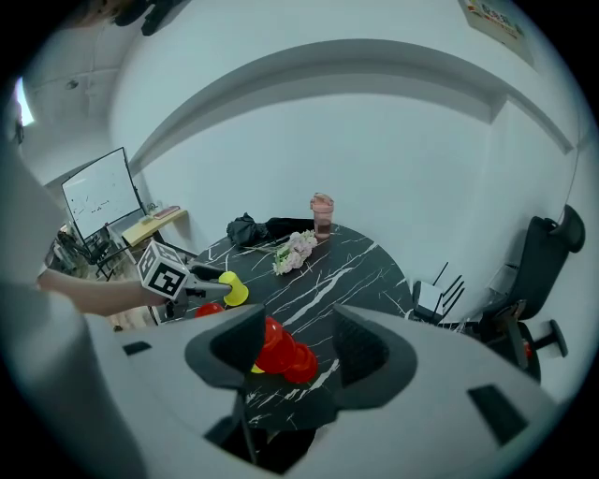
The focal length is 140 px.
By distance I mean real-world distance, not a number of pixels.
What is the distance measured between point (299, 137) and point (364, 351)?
0.736 meters

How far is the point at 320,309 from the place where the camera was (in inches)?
13.15

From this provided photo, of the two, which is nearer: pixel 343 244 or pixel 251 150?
pixel 343 244

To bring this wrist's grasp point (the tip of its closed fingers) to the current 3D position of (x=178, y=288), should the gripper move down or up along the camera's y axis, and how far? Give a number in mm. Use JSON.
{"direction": "down", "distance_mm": 42}

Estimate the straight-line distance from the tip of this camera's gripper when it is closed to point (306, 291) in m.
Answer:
0.297

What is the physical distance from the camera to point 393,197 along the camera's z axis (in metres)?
0.568

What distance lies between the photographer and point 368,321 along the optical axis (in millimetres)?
69

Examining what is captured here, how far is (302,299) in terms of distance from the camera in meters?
0.361

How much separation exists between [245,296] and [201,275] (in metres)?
0.131

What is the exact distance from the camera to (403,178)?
50.8 cm

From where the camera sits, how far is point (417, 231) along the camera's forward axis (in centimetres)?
59.2

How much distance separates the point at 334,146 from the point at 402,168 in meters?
0.314

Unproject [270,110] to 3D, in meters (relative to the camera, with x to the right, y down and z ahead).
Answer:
(-0.141, -0.613, 0.542)

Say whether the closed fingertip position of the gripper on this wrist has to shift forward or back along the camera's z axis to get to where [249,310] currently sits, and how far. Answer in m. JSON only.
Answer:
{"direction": "back", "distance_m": 0.024}

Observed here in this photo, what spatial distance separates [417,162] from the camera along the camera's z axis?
0.451m

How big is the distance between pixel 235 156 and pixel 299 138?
408 mm

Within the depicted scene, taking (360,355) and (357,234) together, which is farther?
(357,234)

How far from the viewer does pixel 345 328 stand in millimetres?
80

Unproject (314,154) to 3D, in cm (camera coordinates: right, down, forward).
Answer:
(6.9, -38.1, 59.7)

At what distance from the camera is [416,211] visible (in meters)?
0.551

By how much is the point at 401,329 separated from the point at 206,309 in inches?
9.26

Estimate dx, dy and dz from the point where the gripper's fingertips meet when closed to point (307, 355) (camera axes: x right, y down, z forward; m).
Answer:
(0.020, 0.136, 0.078)

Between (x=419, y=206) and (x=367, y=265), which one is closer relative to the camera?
(x=367, y=265)

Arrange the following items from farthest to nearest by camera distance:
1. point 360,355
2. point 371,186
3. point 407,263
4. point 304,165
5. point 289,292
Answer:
point 407,263 > point 304,165 > point 371,186 > point 289,292 > point 360,355

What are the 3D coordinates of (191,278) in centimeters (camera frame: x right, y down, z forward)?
(-22.9, 8.8, 25.1)

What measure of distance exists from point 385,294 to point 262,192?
0.770m

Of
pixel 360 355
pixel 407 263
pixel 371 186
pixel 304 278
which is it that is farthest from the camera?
pixel 407 263
